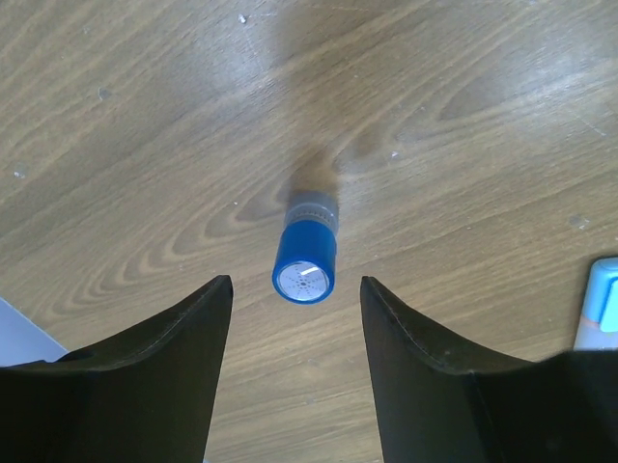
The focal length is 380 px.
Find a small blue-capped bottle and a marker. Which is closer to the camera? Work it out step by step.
Small blue-capped bottle: at (303, 274), depth: about 16.2 cm
Marker: at (597, 332), depth: about 22.9 cm
Comparison: 16.2 < 22.9
Answer: small blue-capped bottle
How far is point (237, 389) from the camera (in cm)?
30.7
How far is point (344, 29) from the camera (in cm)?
16.3
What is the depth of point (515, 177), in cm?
19.4
